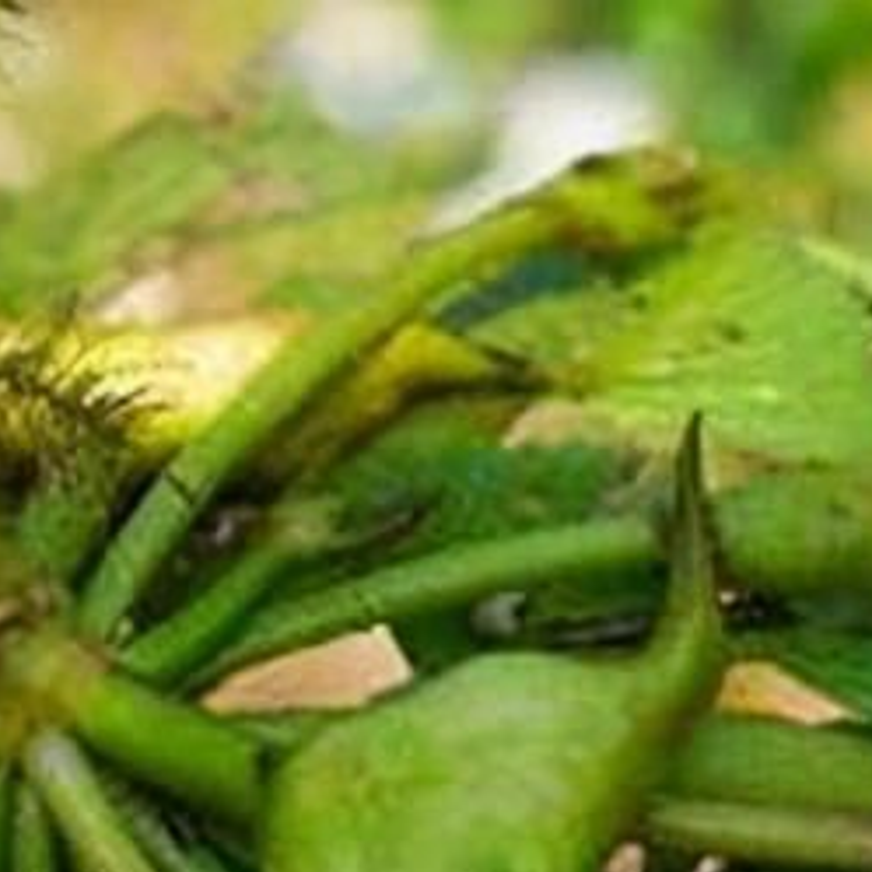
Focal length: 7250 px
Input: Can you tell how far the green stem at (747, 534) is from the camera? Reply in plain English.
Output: Somewhere near 49.9 cm.
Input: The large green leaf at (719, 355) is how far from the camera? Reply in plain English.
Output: About 54.1 cm from the camera.
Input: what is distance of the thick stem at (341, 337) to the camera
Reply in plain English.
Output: It's about 51.9 cm away.
